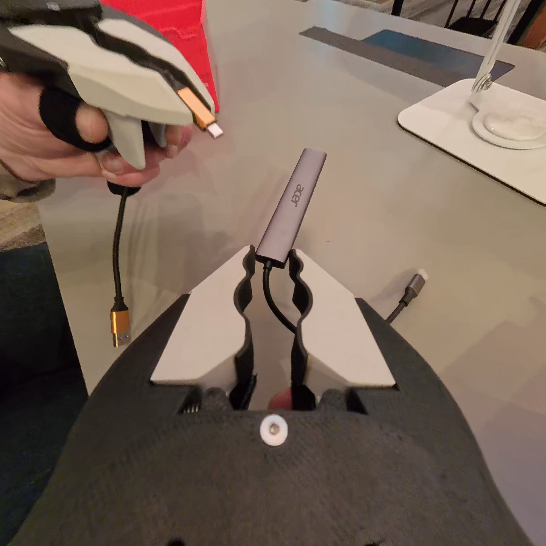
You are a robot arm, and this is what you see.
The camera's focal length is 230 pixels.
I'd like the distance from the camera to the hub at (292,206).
I'd say 6.6 in.
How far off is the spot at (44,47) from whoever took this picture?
It's roughly 4.3 in from the lens.
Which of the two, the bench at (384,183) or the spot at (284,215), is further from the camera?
The bench at (384,183) is further away.
